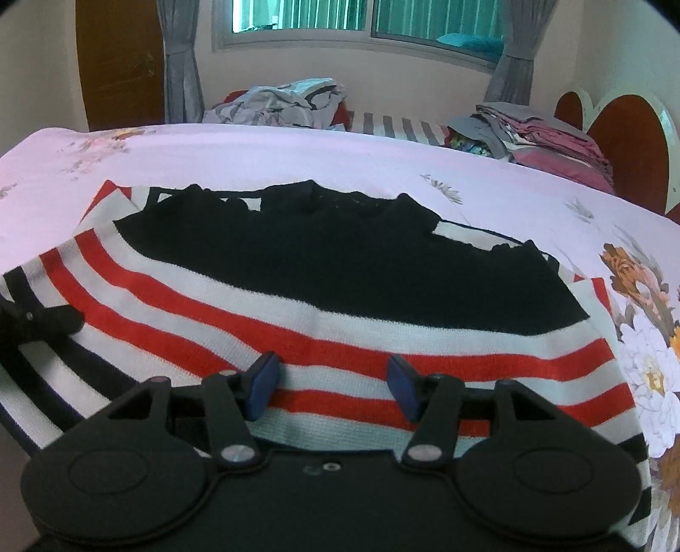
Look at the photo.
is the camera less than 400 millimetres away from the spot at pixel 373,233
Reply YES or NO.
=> YES.
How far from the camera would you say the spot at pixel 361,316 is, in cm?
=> Around 18.0 centimetres.
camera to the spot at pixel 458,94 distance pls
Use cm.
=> Around 141.7 centimetres.
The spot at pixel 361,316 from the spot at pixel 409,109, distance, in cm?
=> Around 171.7 centimetres.
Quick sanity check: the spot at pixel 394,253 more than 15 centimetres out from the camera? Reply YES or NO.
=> YES.
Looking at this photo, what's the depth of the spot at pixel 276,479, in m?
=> Around 0.050 metres.
